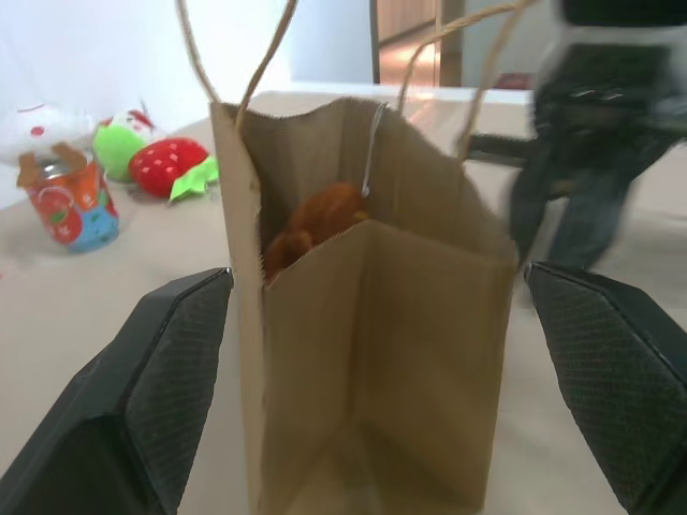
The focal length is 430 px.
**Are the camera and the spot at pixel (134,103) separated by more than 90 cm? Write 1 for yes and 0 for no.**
0

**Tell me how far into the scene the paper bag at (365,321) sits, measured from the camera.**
18.8 cm

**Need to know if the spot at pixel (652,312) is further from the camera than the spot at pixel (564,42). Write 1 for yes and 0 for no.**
0

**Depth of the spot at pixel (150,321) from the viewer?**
6.8 cm

